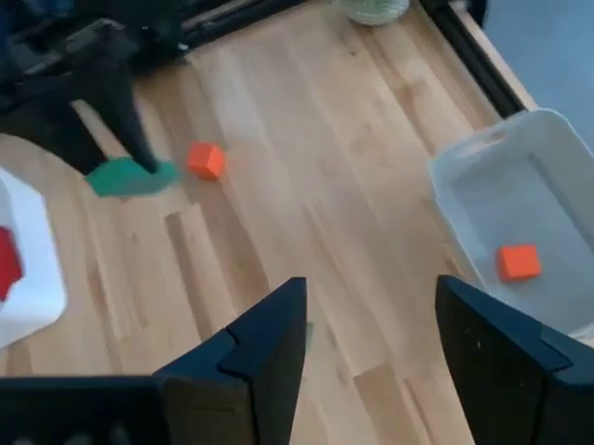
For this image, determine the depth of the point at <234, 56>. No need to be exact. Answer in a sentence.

I'd estimate 0.55 m.

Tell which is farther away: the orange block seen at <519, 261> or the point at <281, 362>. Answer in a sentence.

That's the orange block seen at <519, 261>.

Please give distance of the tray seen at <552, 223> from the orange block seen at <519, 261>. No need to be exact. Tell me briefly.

0.08 m

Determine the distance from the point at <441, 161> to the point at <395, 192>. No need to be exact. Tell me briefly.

0.08 m or so.

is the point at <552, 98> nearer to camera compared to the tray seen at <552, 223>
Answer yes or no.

no

